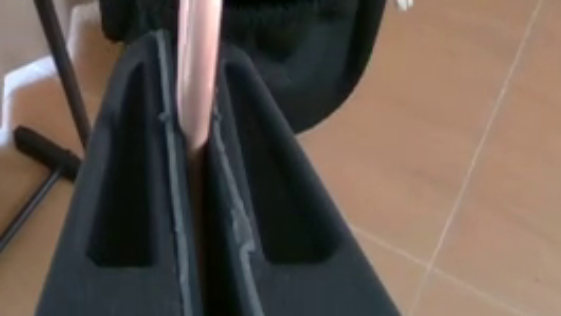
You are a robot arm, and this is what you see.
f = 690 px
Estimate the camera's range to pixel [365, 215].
1.21m.
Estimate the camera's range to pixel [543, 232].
1.21m.
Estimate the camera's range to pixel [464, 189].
1.23m.
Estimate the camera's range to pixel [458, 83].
1.33m.
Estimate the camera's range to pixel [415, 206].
1.21m.
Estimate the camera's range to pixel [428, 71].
1.34m.
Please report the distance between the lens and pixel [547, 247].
The camera is 1.20m from pixel [547, 247].
